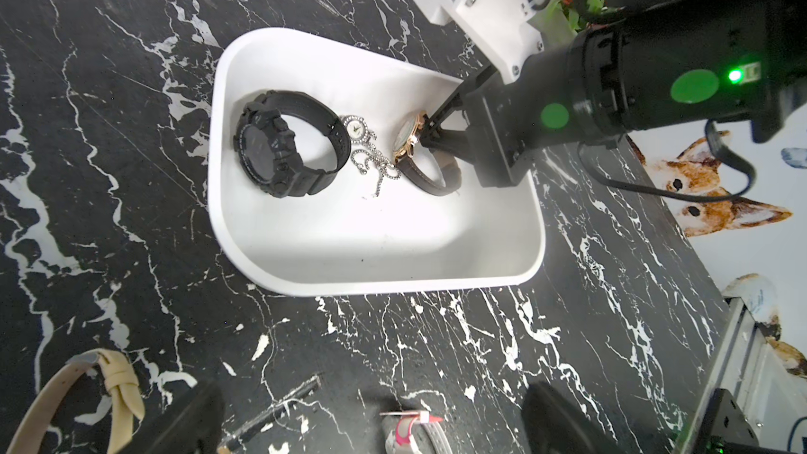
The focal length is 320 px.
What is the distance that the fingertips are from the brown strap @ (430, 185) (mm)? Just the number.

206

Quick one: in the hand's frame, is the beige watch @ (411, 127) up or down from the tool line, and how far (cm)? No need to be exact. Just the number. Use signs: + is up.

3

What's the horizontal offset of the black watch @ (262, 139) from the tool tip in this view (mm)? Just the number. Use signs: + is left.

69

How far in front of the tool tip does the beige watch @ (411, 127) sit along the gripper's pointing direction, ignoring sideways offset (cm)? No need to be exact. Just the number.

22

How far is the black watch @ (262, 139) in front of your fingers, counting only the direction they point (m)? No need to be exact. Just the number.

0.13

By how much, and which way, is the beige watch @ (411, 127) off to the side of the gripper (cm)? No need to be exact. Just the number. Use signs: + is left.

-3

